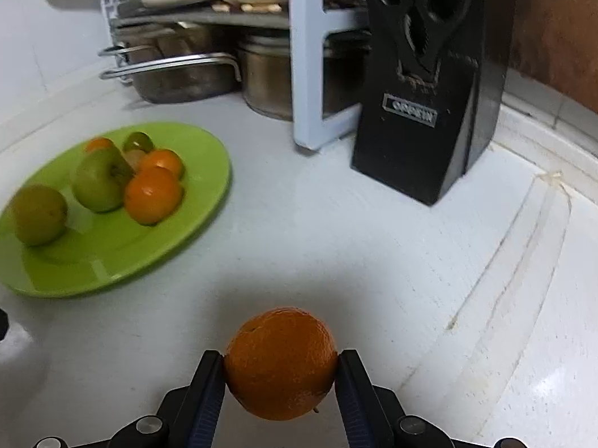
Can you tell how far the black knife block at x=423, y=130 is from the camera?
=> around 21.8 centimeters
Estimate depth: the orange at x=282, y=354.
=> around 10.3 centimeters
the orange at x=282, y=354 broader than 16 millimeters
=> yes
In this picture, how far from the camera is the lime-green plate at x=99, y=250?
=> around 22.4 centimeters
